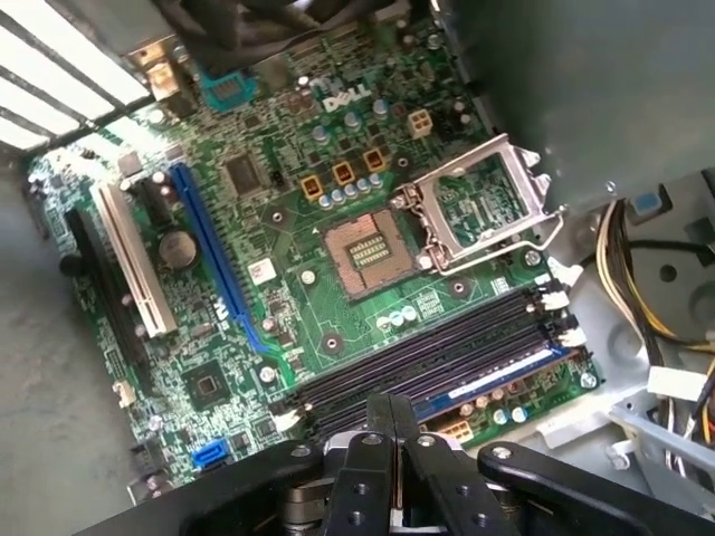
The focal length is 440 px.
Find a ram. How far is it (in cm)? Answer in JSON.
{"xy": [497, 379], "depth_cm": 20.9}
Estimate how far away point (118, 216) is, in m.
0.231
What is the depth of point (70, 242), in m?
0.244
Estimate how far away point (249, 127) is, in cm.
24.5
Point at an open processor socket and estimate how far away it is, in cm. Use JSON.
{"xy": [363, 249], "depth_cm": 24.1}
